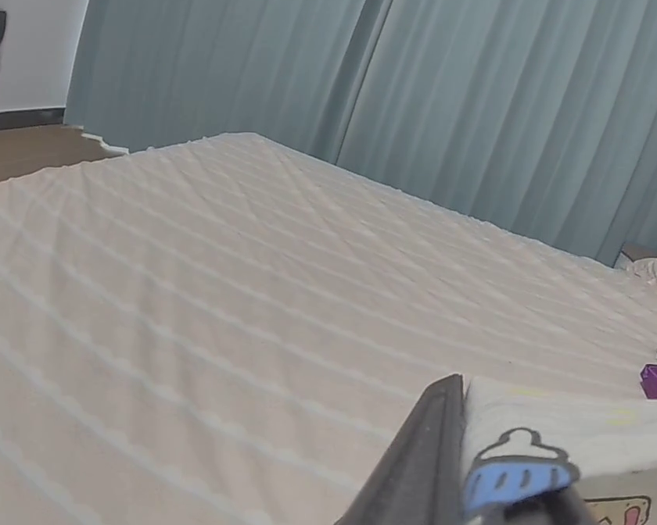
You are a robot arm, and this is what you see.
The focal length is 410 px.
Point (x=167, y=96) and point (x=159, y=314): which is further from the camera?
Point (x=167, y=96)
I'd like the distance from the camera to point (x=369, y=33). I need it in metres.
1.5 m
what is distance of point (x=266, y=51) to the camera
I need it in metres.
1.6 m
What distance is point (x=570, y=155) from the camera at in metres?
1.4 m
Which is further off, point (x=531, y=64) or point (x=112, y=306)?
Point (x=531, y=64)
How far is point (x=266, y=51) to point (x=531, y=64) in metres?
1.1 m
